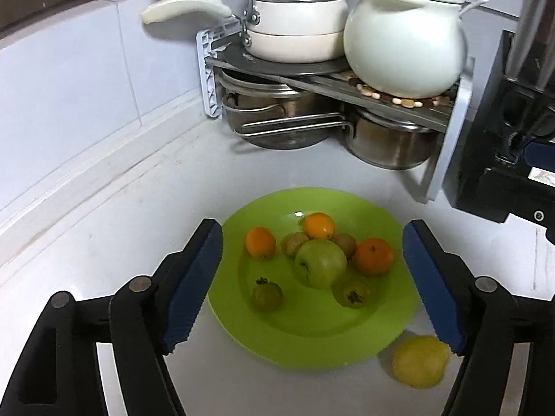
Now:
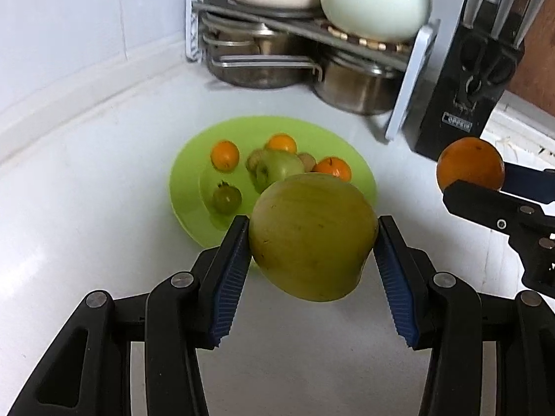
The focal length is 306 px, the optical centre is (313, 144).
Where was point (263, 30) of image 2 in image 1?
[286, 91]
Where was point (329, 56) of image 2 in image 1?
[360, 112]
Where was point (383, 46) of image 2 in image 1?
[419, 103]
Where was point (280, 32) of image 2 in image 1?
[304, 92]
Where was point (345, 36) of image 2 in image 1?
[376, 95]
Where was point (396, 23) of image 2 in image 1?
[431, 77]
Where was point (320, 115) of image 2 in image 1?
[354, 175]
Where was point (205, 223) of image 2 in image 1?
[248, 324]
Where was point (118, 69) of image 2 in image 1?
[134, 138]
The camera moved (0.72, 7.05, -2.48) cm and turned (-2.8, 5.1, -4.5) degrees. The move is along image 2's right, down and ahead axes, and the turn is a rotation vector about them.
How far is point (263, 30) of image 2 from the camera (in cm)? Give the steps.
In image 1: (286, 91)
Lens distortion: too large to triangulate
Depth by eye ≈ 41.7 cm
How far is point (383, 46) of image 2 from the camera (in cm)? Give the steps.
In image 1: (419, 103)
Lens distortion: too large to triangulate
Depth by eye ≈ 37.3 cm
